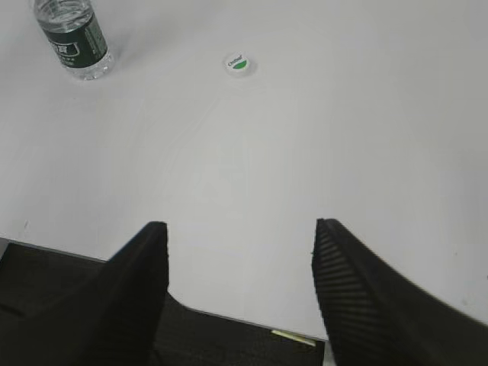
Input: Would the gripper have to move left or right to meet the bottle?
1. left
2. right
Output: 1
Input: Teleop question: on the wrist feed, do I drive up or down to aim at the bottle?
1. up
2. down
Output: 1
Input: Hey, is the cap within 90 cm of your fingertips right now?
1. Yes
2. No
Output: 1
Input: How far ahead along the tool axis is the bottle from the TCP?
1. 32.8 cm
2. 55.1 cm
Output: 1
